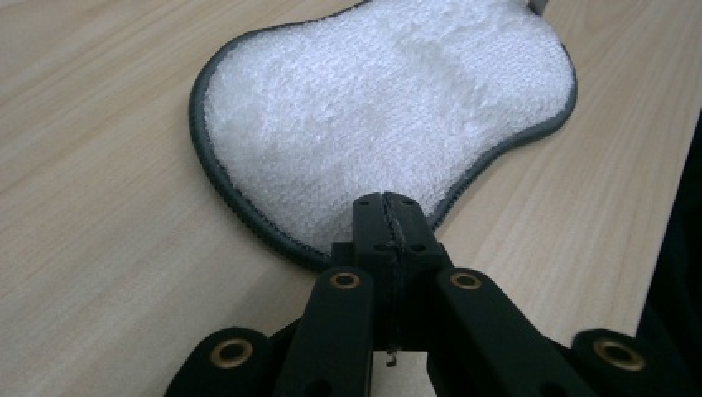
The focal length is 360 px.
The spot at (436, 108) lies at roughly 0.148 metres from the camera.
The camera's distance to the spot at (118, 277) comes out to 0.109 metres.
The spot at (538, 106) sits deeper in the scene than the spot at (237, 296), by 0.046 metres.
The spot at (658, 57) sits 0.204 metres from the camera.
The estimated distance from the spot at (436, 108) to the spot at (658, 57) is 0.158 metres.
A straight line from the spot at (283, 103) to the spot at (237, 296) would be 0.070 metres long.
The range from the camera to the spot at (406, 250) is 0.077 metres.
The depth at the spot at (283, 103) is 0.133 metres.
